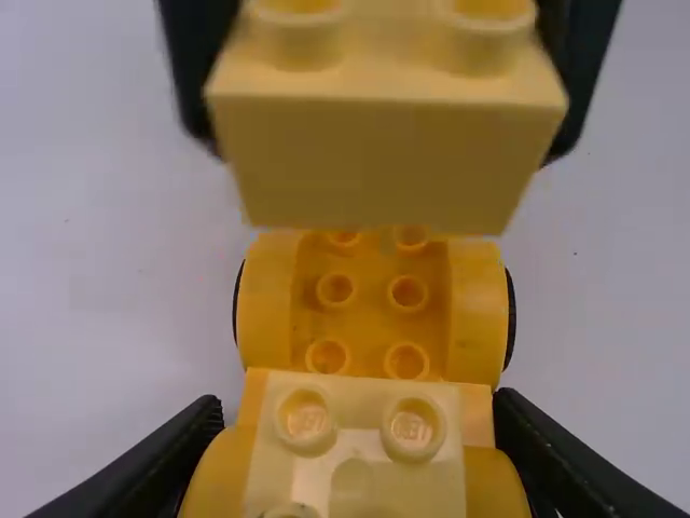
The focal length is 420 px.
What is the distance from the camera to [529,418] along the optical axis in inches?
3.00

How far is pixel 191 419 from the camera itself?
0.078 m

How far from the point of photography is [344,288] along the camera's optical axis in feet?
0.320

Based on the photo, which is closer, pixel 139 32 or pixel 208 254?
pixel 208 254

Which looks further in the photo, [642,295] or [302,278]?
[642,295]

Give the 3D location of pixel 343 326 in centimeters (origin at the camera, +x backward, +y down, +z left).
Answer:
(-9.3, 1.4, 0.2)

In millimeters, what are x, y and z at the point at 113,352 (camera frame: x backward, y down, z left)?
(-114, 24, 66)

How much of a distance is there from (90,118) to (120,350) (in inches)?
4.16

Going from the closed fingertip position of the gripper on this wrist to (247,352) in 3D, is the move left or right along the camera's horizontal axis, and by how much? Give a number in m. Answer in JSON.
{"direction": "left", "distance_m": 0.023}

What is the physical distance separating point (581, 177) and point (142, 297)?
0.476ft

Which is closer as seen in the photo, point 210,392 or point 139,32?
point 210,392

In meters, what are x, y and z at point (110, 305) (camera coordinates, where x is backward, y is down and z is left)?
(-0.122, 0.012, 0.071)

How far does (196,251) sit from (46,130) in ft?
0.307

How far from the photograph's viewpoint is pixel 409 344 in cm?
8.8

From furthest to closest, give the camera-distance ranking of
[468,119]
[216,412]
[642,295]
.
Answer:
[642,295], [216,412], [468,119]

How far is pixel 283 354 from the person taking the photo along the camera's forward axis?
0.291ft

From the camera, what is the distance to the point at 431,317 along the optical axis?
0.093 meters

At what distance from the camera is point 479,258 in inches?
3.53

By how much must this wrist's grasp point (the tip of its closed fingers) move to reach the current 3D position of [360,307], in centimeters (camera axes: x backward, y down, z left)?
(-0.1, -2.5, -0.1)

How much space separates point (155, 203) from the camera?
0.465 feet

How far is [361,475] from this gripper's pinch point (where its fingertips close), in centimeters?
3.4

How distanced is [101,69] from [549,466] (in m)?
0.220

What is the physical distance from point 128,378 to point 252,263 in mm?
52

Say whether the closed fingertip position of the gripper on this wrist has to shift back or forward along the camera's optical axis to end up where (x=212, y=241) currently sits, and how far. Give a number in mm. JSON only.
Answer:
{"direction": "forward", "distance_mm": 38}

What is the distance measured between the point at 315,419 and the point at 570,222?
106mm

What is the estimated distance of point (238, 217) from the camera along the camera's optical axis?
0.450ft

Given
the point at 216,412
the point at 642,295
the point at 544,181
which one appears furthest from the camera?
the point at 544,181
